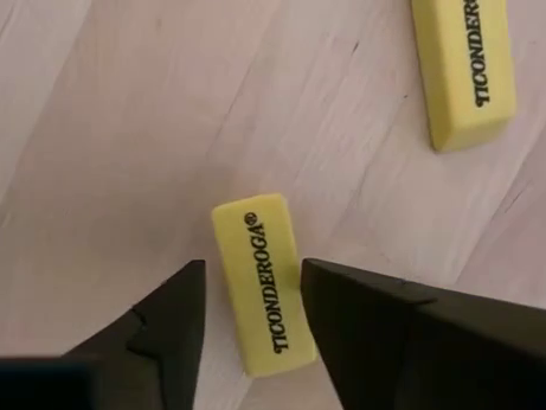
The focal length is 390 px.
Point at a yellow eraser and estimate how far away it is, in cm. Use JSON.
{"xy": [261, 281], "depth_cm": 10.7}
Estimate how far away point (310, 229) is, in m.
0.115
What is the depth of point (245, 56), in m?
0.106
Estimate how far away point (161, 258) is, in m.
0.111
